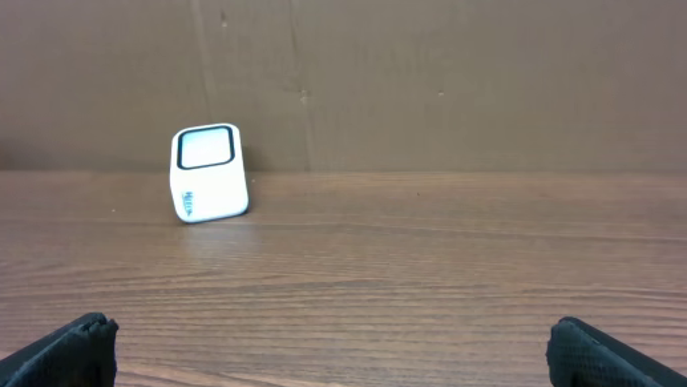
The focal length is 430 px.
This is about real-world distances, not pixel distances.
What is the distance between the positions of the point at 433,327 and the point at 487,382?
0.06 meters

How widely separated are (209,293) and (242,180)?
163mm

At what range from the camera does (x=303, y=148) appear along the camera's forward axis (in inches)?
25.67

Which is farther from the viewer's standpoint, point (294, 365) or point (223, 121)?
point (223, 121)

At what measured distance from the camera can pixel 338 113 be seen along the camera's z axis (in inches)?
24.25

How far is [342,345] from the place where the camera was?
0.34 meters

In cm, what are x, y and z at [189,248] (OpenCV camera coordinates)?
(-17.5, 6.2, 49.0)

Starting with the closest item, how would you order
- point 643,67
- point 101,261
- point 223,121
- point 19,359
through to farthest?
point 19,359, point 101,261, point 643,67, point 223,121

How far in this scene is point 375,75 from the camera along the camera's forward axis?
0.58m

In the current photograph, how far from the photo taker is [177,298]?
411 mm

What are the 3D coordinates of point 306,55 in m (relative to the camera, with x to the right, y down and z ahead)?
(-0.051, -0.190, 0.586)

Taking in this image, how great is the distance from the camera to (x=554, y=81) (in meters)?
0.54

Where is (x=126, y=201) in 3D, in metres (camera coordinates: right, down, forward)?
(-0.309, 0.011, 0.613)

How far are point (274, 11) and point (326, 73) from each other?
10.7cm

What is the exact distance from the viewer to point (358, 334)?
354 mm

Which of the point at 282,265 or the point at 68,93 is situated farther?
the point at 68,93

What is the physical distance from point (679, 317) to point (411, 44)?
0.40 meters

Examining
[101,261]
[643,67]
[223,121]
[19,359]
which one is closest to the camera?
[19,359]

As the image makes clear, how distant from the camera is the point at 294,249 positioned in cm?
47.2

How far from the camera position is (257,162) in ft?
2.23

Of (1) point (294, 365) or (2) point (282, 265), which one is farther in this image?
(2) point (282, 265)

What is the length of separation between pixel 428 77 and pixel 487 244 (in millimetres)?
240

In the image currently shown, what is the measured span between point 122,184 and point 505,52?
1.930 ft
